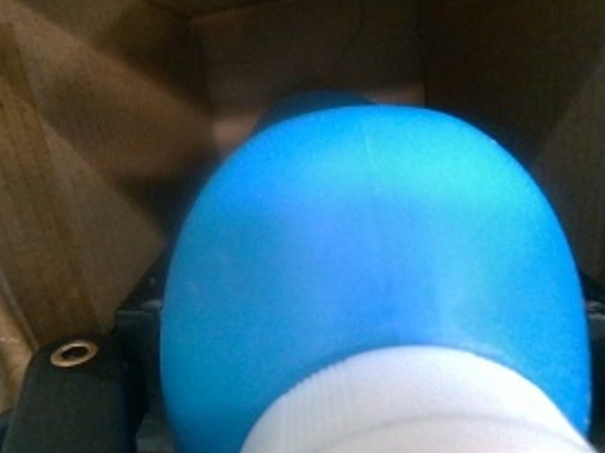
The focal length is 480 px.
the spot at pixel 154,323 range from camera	8 cm.
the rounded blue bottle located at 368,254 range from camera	6 cm.
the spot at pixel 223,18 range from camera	23 cm.
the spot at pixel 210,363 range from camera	7 cm.
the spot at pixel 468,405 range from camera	5 cm.
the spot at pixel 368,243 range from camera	6 cm.
